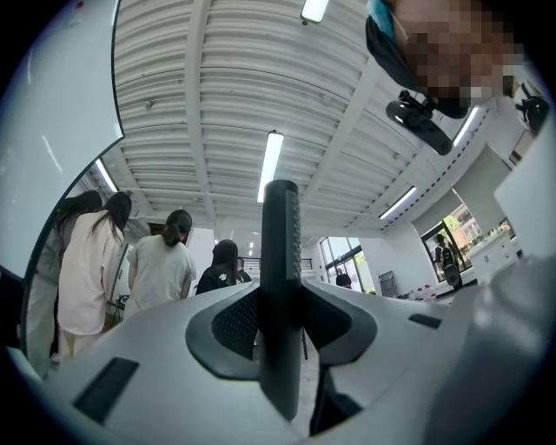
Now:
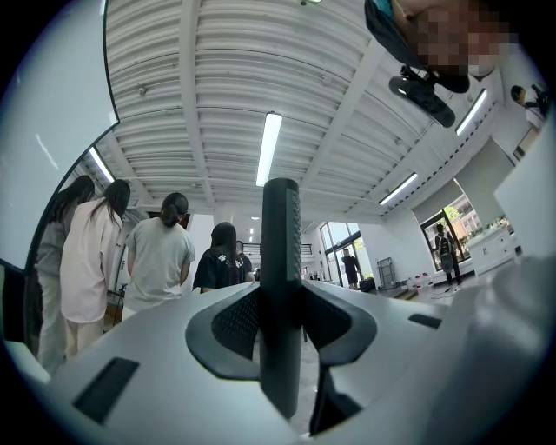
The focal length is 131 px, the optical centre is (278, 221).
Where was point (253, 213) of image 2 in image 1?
[253, 228]
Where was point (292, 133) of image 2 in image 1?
[293, 151]
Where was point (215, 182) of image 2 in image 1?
[217, 198]
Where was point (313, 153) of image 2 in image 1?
[313, 170]
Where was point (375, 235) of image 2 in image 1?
[376, 249]
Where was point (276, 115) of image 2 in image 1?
[278, 134]
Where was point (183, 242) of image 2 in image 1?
[185, 262]
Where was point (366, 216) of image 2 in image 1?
[366, 231]
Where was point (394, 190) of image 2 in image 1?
[394, 204]
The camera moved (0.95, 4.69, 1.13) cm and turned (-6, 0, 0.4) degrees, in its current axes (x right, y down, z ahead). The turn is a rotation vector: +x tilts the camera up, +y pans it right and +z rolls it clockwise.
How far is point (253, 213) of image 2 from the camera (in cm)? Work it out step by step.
Same point in image 1: (253, 228)
Lens distortion: small
Without the rotation = (253, 228) rotated by (6, 0, -0.4) degrees = (253, 214)
Disparity in y = 214 − 213 = 1 px, too small to triangulate
Estimated depth ≈ 312.2 cm
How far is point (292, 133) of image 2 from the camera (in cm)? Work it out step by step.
Same point in image 1: (293, 151)
Lens distortion: too large to triangulate
Estimated depth ≈ 169.4 cm
